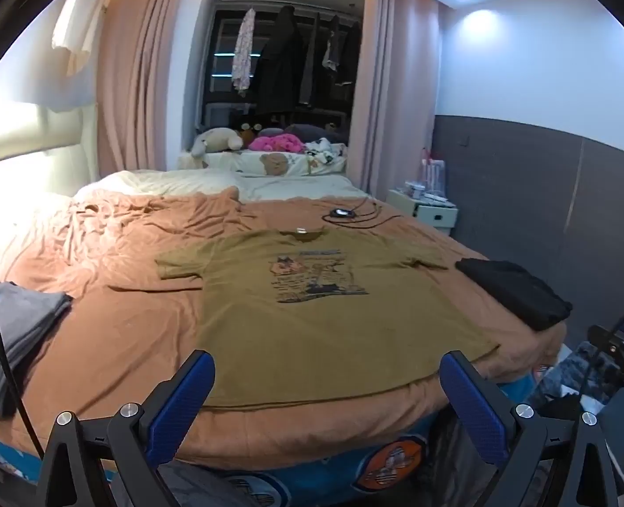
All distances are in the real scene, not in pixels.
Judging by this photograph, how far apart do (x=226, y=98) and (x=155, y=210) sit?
2.00m

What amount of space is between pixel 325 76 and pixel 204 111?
4.124ft

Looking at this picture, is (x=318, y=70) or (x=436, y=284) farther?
(x=318, y=70)

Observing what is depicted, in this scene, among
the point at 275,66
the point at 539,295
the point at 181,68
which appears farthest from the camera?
the point at 275,66

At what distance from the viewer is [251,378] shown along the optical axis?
1.110ft

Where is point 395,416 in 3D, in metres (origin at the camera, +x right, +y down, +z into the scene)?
(0.115, 0.225, 0.314)

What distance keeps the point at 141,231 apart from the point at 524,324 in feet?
3.83

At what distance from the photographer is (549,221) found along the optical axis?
1.12 metres

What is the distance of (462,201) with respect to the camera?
180.0 centimetres

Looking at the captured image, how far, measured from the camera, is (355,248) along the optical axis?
794mm

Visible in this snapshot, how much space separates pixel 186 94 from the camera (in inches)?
63.92

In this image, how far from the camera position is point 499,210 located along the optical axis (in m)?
1.49

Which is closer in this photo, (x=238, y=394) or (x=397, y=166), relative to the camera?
(x=238, y=394)

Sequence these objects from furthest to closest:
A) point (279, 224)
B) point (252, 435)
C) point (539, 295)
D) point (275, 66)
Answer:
point (275, 66)
point (279, 224)
point (539, 295)
point (252, 435)

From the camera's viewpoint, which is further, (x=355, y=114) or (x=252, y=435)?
(x=355, y=114)

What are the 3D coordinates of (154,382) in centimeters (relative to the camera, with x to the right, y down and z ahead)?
(-22.5, 17.7, 30.4)

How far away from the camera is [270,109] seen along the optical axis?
200.5cm

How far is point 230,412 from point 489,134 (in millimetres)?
2108

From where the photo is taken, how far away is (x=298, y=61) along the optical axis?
1882 millimetres

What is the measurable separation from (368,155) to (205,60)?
1.94 m

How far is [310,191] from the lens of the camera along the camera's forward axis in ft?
4.82

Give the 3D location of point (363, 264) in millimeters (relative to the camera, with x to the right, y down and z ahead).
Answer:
(134, 29, 702)

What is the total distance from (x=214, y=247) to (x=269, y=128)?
75.45 inches
